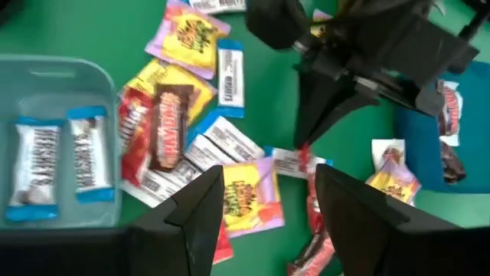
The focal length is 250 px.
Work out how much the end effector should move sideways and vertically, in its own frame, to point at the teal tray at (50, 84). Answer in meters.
left by 0.189 meters and up by 0.021 meters

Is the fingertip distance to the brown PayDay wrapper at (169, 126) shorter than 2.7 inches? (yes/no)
no

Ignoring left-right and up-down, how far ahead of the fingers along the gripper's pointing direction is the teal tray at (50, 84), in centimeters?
13.4 centimeters

